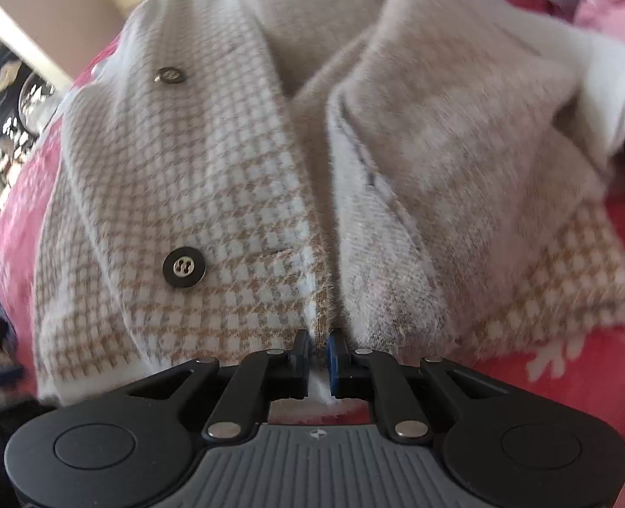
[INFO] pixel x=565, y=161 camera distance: 0.133 m
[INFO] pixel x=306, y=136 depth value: 0.181 m
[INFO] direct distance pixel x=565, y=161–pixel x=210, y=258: 0.201 m
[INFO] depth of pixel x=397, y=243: 0.130 m
